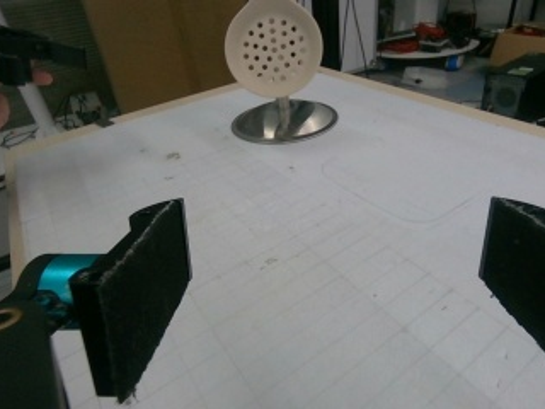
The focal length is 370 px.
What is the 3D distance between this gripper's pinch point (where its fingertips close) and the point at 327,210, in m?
0.22

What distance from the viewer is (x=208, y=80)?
206.3 centimetres

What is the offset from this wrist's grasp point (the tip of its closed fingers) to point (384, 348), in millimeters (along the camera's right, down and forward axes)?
(49, 78, 101)

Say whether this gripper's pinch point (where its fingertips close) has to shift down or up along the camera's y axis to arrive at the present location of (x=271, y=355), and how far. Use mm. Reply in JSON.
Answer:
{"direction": "down", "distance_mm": 83}

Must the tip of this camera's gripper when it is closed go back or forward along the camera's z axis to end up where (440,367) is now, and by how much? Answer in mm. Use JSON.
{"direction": "forward", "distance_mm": 87}

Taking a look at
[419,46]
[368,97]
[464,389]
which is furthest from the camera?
[419,46]

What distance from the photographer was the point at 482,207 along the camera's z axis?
1.004 feet

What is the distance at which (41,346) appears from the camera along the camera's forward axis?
0.176 feet

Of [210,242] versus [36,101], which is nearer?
[210,242]

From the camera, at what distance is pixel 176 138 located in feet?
1.68

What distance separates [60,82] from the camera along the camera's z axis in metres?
2.30

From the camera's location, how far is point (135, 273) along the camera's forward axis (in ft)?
0.24

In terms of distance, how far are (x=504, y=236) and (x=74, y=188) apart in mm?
443

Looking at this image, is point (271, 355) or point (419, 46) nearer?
point (271, 355)

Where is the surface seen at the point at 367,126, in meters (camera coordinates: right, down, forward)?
(0.122, -0.100, 0.470)

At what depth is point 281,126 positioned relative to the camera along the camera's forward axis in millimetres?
486

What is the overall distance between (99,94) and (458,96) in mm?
2271

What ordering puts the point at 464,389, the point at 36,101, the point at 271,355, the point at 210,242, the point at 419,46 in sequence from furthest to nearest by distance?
the point at 419,46, the point at 36,101, the point at 210,242, the point at 271,355, the point at 464,389

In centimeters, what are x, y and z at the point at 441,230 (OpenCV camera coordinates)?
(13.6, 2.1, 28.9)

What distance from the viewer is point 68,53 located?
15.95 inches

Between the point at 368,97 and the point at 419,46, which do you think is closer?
the point at 368,97

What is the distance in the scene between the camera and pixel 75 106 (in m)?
2.24

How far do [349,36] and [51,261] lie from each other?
263.2 cm

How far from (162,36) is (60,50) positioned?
1628 millimetres

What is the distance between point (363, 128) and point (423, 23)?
2.78 meters

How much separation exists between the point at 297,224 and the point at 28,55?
0.33 meters

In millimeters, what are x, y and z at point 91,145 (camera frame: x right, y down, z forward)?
(-251, -82, 529)
